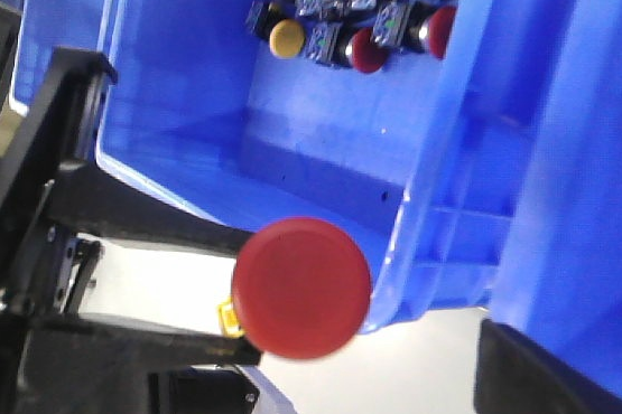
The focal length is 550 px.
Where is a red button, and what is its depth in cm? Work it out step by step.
Position in the image: (302, 276)
Opposite edges: (301, 218), (301, 358)
Size in pixels = 358 - 218 = 140 px
Actual size ~ 3.5 cm
Distance from the camera = focal length * actual size / size in pixels = 550 * 3.5 / 140 = 13.8 cm
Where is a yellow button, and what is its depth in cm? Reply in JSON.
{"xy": [287, 37], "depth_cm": 51.8}
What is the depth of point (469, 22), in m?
0.234
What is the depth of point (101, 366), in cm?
9.8
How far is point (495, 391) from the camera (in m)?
0.106
